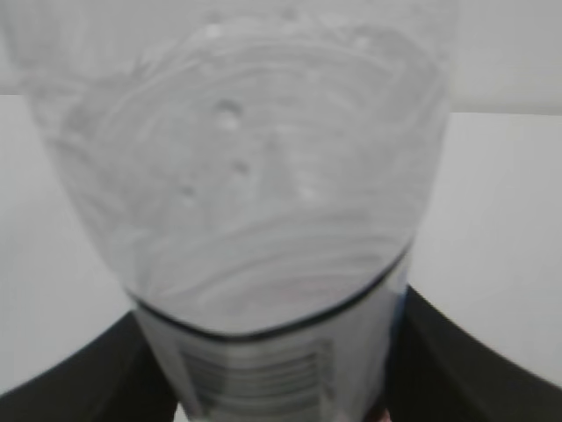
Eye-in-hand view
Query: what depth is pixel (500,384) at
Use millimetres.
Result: 65 mm
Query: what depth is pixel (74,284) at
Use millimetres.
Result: 297 mm
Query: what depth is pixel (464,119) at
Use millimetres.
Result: 404 mm
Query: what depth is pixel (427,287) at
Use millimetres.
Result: 262 mm
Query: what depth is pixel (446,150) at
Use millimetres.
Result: 369 mm
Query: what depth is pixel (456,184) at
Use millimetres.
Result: 332 mm
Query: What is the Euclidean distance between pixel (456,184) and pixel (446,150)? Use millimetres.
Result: 47 mm
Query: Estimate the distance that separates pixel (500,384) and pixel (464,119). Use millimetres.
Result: 379 mm
